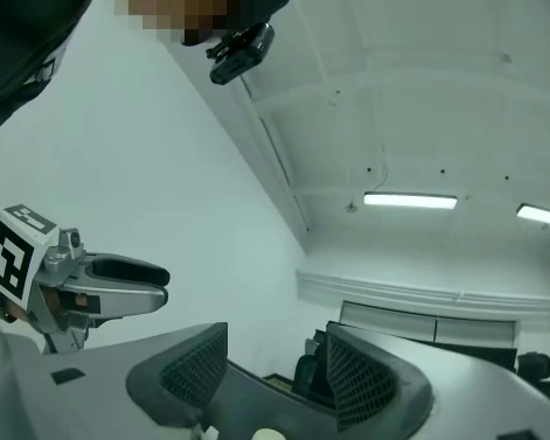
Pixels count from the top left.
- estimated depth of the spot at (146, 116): 0.90 m
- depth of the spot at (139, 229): 0.85 m
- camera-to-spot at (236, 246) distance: 1.62 m
